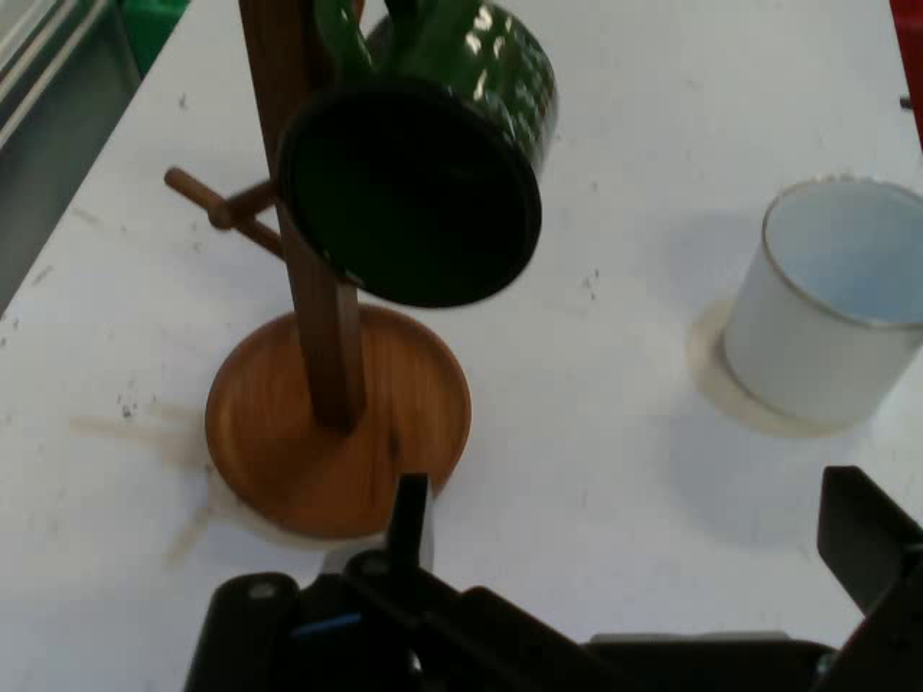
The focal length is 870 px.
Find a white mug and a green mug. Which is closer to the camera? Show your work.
White mug: at (825, 327), depth: about 44.8 cm
Green mug: at (408, 172), depth: about 35.9 cm
Compare the depths: 35.9 < 44.8
Closer to the camera: green mug
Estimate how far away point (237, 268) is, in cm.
57.9
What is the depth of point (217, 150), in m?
0.650
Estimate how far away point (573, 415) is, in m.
0.512
